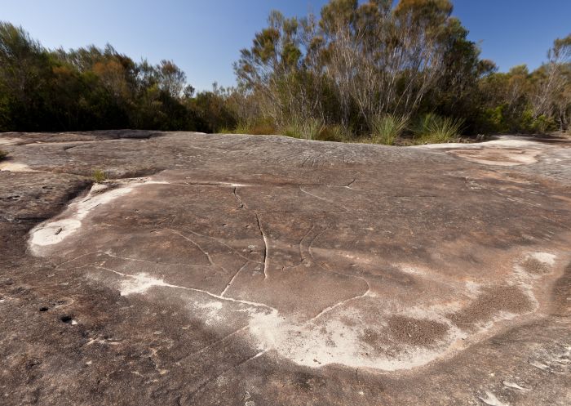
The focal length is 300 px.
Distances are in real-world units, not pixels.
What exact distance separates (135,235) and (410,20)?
9.10m

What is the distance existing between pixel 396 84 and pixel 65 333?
32.7ft

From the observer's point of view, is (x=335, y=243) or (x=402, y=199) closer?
(x=335, y=243)

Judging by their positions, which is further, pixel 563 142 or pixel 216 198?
pixel 563 142

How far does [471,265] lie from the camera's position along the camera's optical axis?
6.12 ft

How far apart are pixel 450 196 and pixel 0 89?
408 inches

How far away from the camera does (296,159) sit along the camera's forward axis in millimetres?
4242

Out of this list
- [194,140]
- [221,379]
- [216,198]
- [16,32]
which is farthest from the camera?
[16,32]

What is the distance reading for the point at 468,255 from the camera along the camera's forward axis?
198 centimetres

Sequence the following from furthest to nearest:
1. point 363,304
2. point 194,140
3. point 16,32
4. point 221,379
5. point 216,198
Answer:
point 16,32
point 194,140
point 216,198
point 363,304
point 221,379

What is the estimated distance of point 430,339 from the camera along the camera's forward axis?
1322mm

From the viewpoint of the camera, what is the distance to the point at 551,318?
1434mm

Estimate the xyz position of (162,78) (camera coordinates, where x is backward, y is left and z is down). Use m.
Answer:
(-12.63, 5.15, -5.20)

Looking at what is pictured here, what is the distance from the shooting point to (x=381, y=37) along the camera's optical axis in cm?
854

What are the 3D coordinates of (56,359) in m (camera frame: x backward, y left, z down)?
(-1.10, 0.84, 0.57)

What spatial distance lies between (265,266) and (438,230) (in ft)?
4.50

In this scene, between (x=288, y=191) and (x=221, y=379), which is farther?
(x=288, y=191)

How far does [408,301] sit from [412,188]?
1938mm

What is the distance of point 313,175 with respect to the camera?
366 cm

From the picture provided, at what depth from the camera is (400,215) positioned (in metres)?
2.54

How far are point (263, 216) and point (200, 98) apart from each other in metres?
12.2

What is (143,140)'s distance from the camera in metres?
5.30

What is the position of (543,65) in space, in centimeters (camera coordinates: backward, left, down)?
(-1653, -1416, -752)
